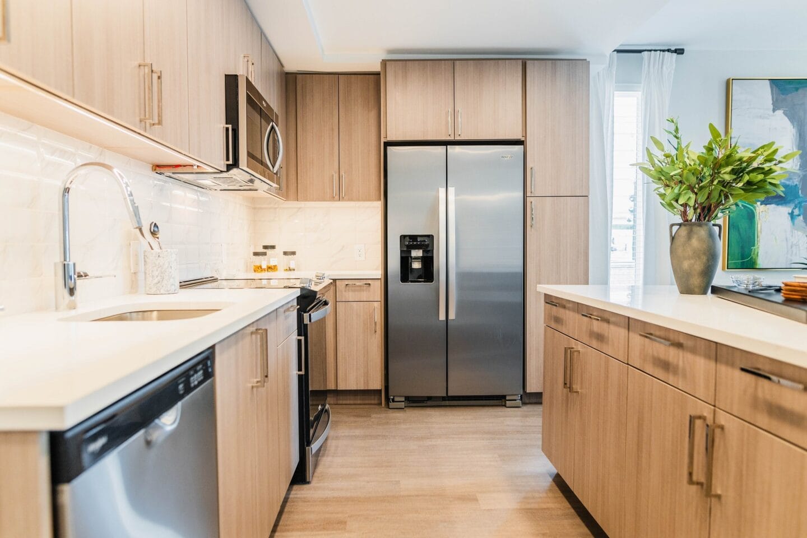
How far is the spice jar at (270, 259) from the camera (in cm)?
353.1
